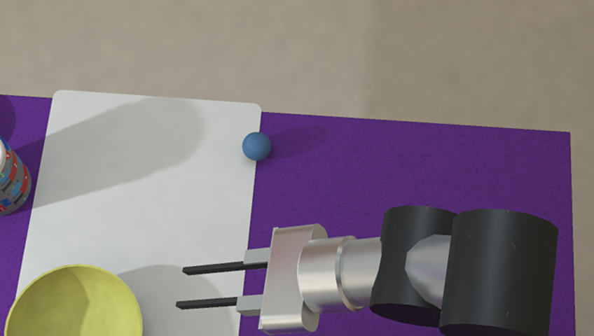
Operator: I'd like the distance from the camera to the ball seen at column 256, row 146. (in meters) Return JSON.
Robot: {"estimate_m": 1.27}
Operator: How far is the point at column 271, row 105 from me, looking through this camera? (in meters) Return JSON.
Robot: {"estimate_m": 2.29}
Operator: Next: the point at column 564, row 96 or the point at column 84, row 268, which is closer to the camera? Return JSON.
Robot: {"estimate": "point at column 84, row 268"}
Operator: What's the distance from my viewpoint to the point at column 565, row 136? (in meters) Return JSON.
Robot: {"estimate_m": 1.31}
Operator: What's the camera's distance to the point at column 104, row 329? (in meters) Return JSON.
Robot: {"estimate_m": 1.22}
